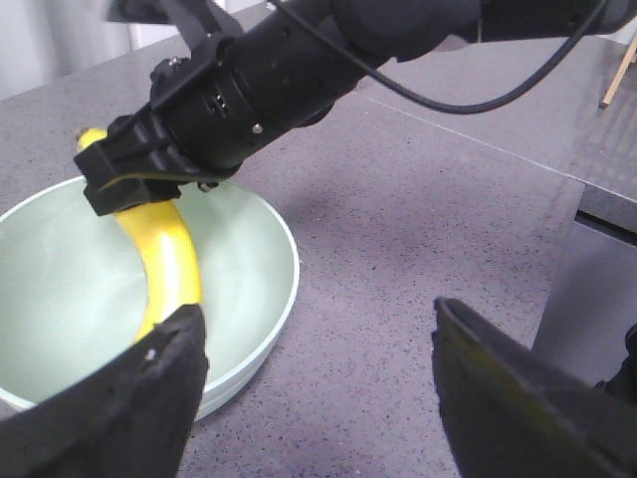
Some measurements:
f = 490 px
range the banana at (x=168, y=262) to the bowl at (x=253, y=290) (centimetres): 7
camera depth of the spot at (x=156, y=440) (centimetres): 8
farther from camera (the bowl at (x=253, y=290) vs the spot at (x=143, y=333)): bowl at (x=253, y=290)
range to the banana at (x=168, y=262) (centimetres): 33
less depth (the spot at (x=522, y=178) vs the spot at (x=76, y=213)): spot at (x=76, y=213)
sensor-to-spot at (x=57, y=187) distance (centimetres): 35
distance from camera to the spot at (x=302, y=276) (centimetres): 43
